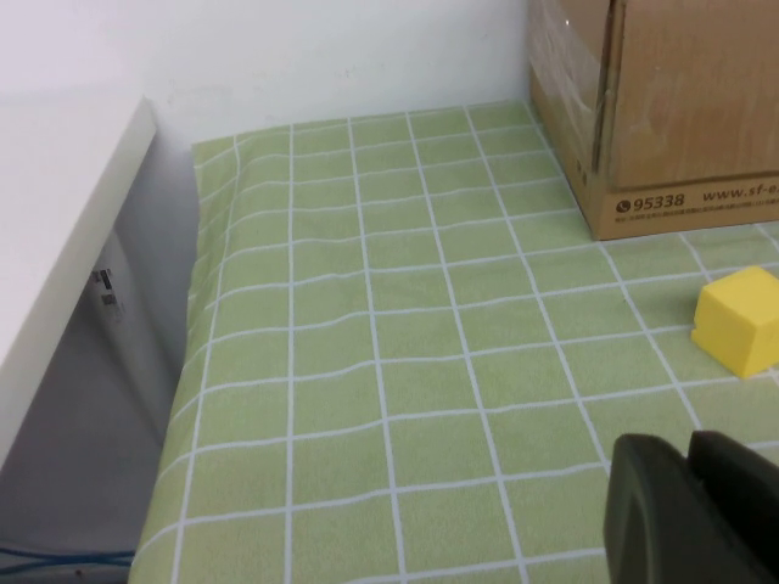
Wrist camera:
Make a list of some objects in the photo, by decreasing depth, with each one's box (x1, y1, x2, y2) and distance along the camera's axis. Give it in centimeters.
- white table: [0, 89, 155, 467], 54.1 cm
- green checkered tablecloth: [131, 103, 779, 584], 40.3 cm
- brown cardboard box: [528, 0, 779, 240], 40.2 cm
- yellow block: [693, 266, 779, 378], 35.7 cm

